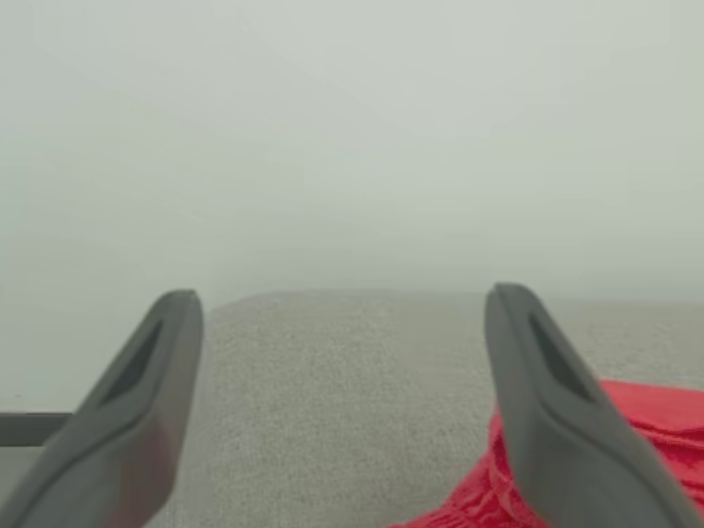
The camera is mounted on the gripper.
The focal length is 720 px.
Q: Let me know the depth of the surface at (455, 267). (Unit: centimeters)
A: Roughly 77.4 centimeters
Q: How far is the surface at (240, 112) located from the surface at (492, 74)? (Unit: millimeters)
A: Roughly 231 millimeters
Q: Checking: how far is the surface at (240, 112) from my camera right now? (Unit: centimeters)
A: Roughly 63.9 centimeters
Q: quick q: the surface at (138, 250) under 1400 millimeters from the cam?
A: Yes
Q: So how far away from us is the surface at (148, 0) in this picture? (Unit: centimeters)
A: Roughly 57.5 centimeters
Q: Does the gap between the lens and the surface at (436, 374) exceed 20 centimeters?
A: Yes
